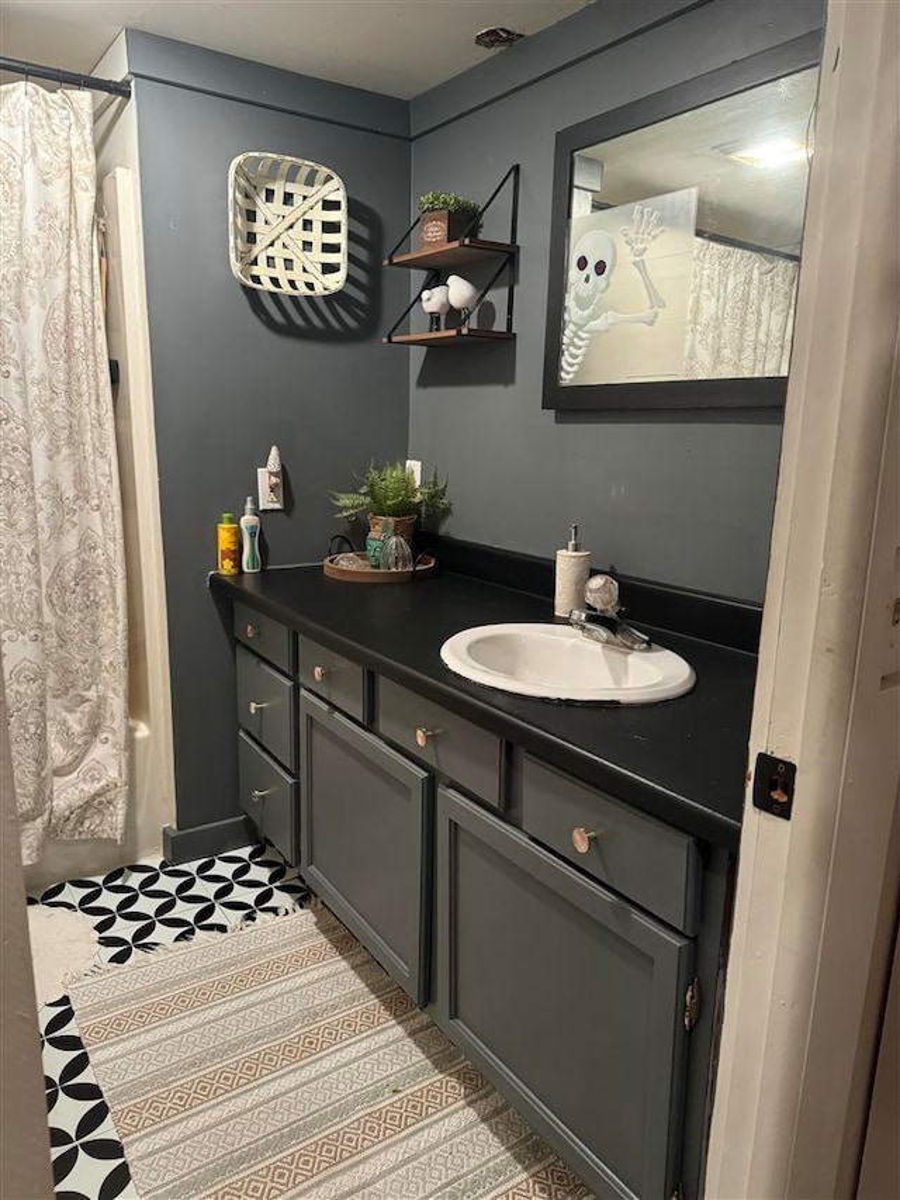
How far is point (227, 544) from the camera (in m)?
2.340
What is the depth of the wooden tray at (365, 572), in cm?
227.7
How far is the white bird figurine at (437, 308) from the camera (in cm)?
222.7
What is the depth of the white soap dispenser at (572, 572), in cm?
185.4
